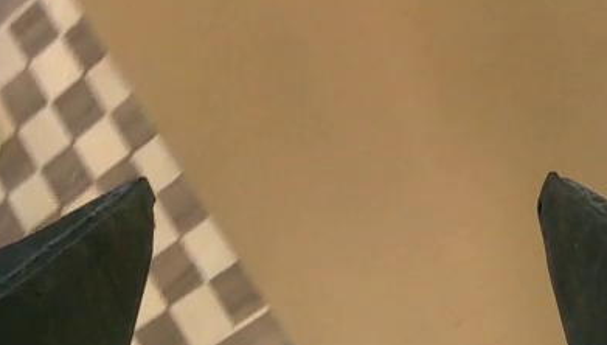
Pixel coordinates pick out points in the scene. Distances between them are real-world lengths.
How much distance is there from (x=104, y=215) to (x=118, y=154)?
302mm

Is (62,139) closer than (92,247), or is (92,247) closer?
(92,247)

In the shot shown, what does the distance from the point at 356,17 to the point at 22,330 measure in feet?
1.040

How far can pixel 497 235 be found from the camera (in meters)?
0.367

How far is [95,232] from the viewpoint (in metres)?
0.119

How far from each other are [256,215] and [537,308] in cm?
16.3

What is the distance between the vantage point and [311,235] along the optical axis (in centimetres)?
38.4

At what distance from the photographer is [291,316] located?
1.267 feet

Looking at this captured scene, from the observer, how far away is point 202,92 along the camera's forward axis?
394 millimetres

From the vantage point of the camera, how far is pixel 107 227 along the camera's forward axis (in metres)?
0.125

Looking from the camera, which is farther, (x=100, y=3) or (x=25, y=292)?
(x=100, y=3)

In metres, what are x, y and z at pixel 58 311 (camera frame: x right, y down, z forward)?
(-0.036, 0.020, 0.106)

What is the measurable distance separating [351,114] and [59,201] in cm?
19.1

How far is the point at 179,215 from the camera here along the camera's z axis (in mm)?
405

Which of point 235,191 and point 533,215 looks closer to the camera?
point 533,215

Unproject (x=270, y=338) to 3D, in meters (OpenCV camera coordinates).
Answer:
(-0.017, 0.092, 0.392)

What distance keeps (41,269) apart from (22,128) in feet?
1.212

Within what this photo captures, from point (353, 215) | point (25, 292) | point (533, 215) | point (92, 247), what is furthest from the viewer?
point (353, 215)

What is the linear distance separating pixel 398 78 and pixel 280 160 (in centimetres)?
8.2

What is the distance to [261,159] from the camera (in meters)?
0.386

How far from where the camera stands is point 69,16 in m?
0.420

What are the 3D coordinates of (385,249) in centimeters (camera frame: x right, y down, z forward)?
(4.7, 4.3, 38.3)

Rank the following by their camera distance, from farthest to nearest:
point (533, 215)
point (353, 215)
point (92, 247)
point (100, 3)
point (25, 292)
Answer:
point (100, 3) → point (353, 215) → point (533, 215) → point (92, 247) → point (25, 292)
